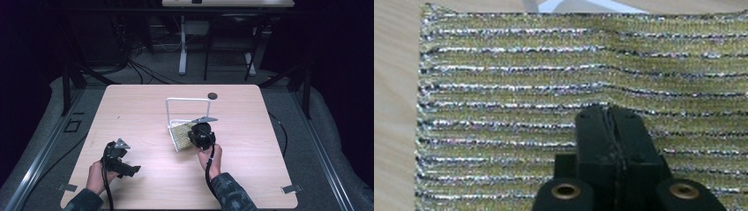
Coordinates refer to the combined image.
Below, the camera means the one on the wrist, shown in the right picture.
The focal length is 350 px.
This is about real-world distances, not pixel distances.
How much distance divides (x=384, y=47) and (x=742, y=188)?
25.9 centimetres

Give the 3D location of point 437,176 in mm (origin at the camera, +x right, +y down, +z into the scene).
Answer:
(-37, 21, 105)

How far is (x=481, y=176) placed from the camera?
103mm

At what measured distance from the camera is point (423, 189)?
0.104 metres

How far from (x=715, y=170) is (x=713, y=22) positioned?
45 mm

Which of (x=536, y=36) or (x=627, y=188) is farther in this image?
(x=536, y=36)

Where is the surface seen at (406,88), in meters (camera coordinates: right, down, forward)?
(-0.104, -0.011, 0.239)

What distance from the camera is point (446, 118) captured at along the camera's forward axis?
10.8 cm

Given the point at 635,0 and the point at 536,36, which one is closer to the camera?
the point at 536,36

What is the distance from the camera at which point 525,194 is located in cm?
10.1

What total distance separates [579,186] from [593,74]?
0.046 meters

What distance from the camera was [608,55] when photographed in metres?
0.109

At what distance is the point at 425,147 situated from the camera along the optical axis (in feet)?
0.350

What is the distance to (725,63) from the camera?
102 mm

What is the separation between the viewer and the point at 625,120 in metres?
0.093

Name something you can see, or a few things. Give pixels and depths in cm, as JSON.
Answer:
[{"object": "gold striped cloth", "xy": [499, 122], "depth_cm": 10.7}]

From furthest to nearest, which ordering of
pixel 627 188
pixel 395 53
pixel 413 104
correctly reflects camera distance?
pixel 395 53, pixel 413 104, pixel 627 188

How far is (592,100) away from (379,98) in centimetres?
18.7
